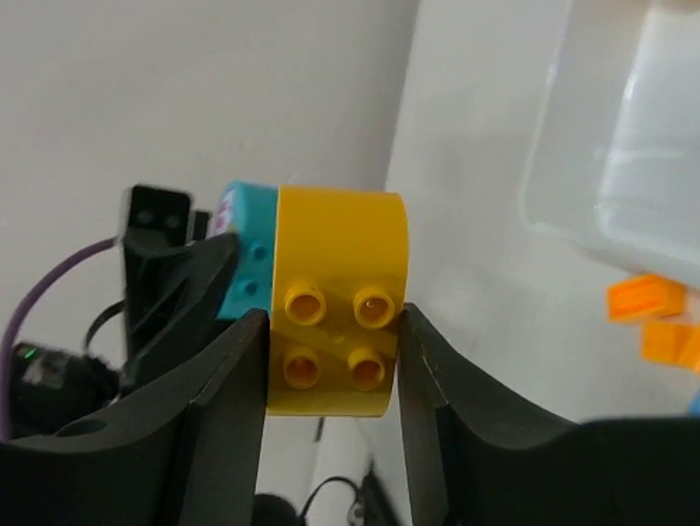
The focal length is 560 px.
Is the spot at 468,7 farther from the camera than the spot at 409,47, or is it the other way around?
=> spot at 409,47
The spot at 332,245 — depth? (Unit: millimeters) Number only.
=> 130
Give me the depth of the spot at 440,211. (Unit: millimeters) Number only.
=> 476
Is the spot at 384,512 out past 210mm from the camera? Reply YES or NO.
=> YES
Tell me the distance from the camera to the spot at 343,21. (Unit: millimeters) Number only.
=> 665
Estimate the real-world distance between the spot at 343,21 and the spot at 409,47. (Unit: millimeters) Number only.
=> 88
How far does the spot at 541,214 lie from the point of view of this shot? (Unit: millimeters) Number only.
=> 256
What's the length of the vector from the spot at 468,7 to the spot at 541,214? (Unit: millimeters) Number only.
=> 299
